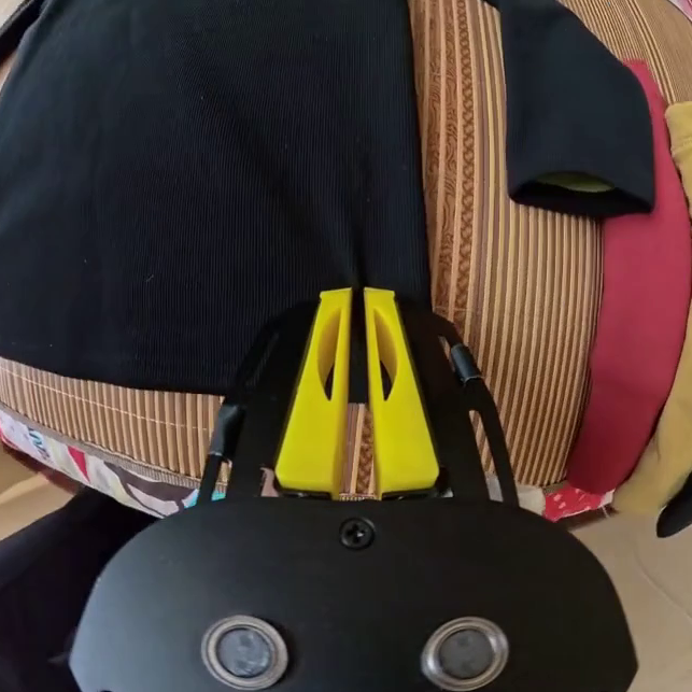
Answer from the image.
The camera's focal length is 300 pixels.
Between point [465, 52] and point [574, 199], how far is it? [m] 0.172
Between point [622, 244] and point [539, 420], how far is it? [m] 0.177
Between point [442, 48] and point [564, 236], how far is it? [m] 0.207
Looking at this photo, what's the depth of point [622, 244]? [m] 0.185
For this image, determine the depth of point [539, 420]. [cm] 24.5
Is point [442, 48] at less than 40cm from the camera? Yes
